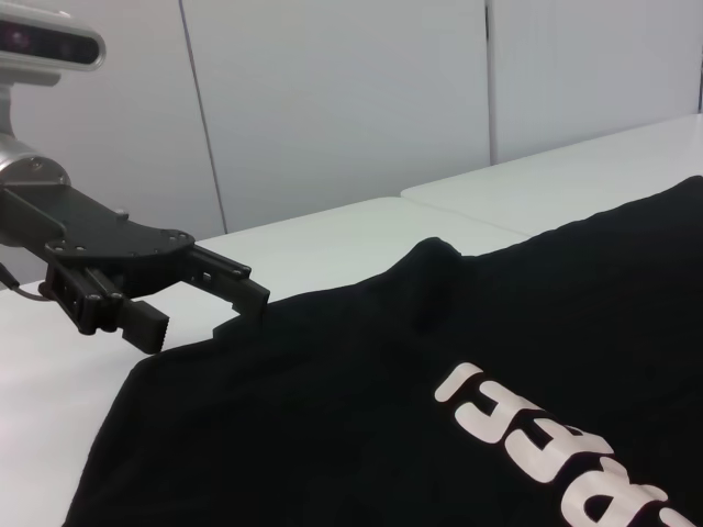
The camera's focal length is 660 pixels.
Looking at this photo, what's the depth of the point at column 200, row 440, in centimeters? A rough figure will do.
38 centimeters

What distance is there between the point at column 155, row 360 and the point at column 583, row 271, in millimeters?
348 millimeters

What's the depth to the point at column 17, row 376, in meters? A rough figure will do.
0.51 meters

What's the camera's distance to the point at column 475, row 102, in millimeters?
976 millimeters

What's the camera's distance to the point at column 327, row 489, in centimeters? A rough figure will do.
33 centimeters

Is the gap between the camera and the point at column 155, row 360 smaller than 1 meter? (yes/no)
Yes

